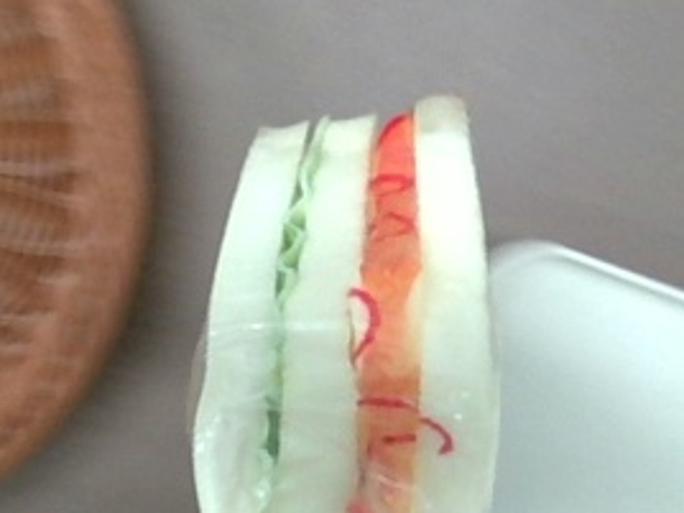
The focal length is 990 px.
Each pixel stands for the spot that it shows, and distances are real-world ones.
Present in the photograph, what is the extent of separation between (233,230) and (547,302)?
0.728 ft

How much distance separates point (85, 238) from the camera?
36.1cm

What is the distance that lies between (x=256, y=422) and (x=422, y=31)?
0.853ft

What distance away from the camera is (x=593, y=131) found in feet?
1.26

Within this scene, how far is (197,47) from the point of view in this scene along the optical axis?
15.66 inches

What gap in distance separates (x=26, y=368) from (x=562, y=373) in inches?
8.18

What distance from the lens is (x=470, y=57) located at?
0.39 meters

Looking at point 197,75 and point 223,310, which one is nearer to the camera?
point 223,310

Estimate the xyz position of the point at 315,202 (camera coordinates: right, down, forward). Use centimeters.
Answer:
(-0.5, -1.0, 19.7)

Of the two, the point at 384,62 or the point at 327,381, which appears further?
the point at 384,62

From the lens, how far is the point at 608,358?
0.39 meters

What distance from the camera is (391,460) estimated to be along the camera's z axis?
15.1cm

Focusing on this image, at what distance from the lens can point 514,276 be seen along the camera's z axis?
389mm

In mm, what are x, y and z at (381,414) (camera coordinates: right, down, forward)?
(6, 25, 156)

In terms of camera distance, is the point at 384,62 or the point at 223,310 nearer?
the point at 223,310

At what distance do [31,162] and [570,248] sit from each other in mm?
211

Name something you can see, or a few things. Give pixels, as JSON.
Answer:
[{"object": "clear-wrapped sandwich", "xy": [356, 422]}]

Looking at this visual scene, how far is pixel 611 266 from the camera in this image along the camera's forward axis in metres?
0.39
